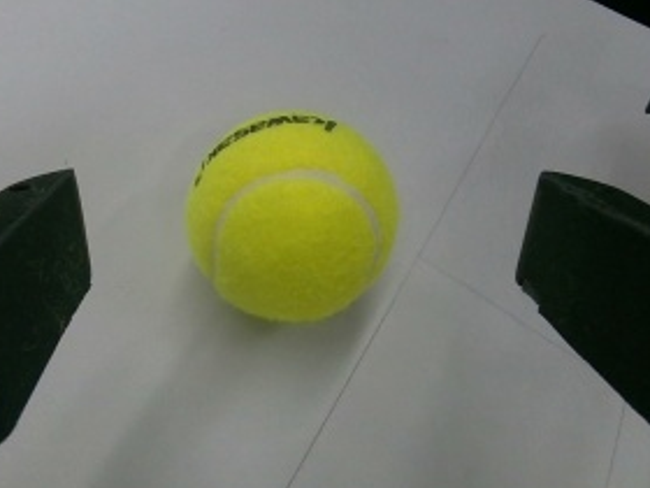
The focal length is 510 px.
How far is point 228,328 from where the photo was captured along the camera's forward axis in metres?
0.17

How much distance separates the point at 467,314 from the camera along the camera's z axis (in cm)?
20.3

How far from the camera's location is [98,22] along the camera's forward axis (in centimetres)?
23.0

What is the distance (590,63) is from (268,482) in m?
0.29

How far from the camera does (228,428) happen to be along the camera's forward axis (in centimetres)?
15.7

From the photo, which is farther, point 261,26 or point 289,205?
point 261,26

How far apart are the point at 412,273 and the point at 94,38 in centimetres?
17.9

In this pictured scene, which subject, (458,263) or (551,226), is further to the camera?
(458,263)

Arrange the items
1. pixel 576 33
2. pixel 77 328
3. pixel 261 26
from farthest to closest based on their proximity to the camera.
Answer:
1. pixel 576 33
2. pixel 261 26
3. pixel 77 328

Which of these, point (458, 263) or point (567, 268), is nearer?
point (567, 268)

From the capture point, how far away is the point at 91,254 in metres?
0.17

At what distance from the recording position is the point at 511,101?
27.7 centimetres

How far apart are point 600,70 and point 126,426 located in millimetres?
316

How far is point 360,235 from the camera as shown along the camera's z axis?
0.14 meters

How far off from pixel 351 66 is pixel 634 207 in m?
0.20

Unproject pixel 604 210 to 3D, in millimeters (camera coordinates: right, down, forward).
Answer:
(43, -5, 83)

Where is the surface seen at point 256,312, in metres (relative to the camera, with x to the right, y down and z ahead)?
(-0.021, 0.021, 0.152)

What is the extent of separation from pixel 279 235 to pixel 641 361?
0.267ft

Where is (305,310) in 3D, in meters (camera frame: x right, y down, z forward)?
(-0.006, 0.019, 0.147)

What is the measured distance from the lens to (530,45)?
0.31m

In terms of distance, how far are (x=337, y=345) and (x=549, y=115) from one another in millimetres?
182

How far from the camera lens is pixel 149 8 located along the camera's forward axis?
24.4cm

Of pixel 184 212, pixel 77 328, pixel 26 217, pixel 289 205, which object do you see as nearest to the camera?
pixel 26 217
